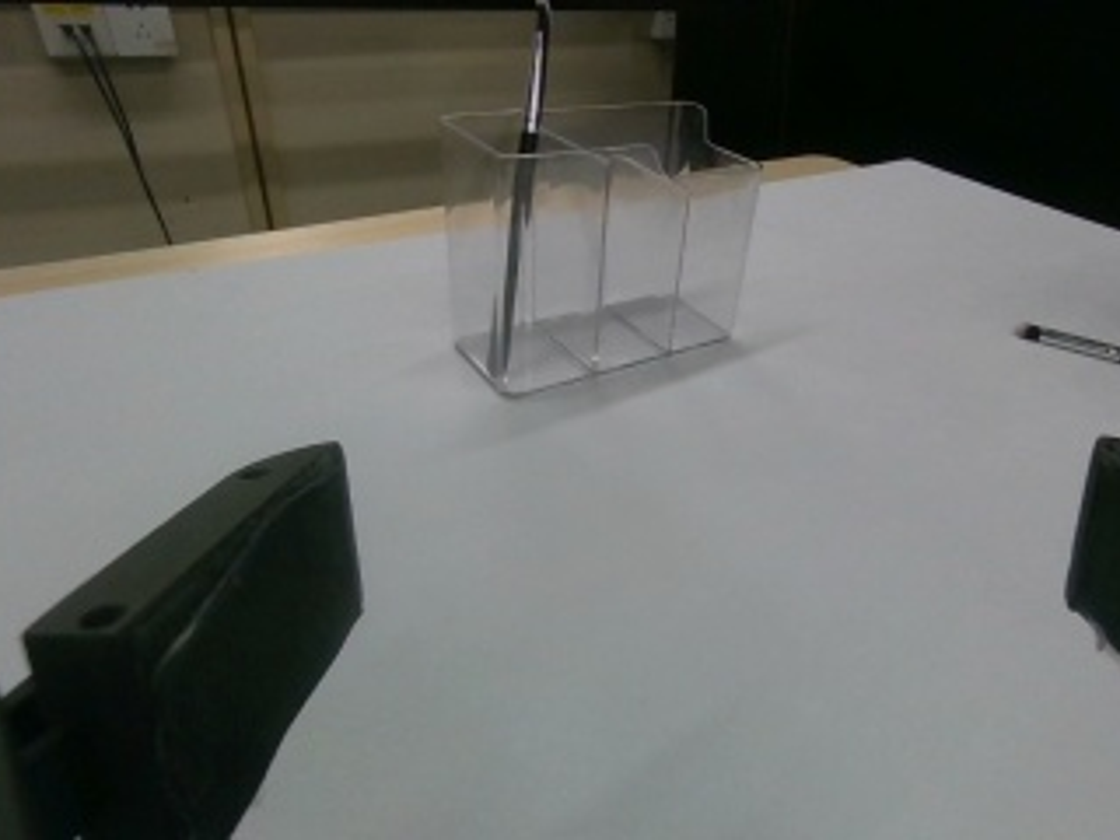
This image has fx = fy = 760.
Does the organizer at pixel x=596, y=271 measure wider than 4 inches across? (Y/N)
Y
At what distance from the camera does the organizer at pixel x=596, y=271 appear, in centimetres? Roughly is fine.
30
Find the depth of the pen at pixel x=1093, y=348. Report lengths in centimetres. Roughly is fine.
40
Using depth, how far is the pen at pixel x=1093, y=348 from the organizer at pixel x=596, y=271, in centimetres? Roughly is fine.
27
